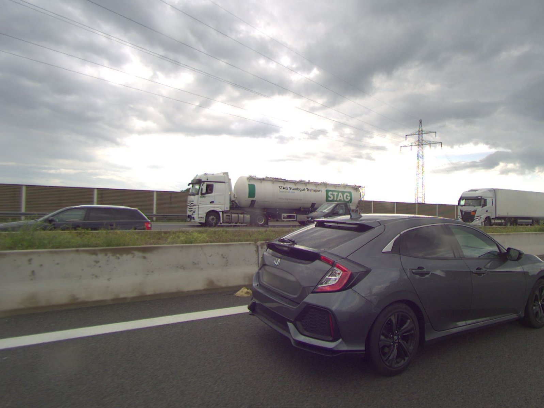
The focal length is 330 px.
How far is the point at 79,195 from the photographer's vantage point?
1188 inches

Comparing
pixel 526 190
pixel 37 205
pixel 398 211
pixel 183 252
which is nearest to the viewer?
pixel 183 252

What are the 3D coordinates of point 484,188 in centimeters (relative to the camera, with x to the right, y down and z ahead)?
(2174, -148, 3304)

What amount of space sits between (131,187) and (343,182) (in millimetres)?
19763

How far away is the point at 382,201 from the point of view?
4954 cm

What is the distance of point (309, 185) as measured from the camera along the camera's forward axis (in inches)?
1127

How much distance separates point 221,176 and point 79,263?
65.7 ft

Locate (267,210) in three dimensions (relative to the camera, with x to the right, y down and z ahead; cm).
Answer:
(-33, 52, 2678)

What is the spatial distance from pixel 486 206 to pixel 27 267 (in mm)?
37895

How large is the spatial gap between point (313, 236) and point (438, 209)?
59600mm

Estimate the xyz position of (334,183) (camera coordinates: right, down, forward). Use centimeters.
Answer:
(571, -178, 3019)

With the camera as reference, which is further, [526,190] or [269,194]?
[526,190]

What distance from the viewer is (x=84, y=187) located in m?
30.4

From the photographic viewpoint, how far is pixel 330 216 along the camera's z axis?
20.4 metres

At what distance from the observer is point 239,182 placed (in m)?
26.8

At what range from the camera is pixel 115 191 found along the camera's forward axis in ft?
104

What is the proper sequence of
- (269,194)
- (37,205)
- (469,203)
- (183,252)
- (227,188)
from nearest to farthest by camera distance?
1. (183,252)
2. (227,188)
3. (269,194)
4. (37,205)
5. (469,203)

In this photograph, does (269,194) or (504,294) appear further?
(269,194)

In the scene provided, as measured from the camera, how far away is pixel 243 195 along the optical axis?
26.9m

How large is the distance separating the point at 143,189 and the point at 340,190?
1865 centimetres

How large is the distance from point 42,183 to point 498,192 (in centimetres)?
4306

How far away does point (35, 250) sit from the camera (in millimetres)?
4916

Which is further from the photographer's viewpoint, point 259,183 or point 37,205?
point 37,205
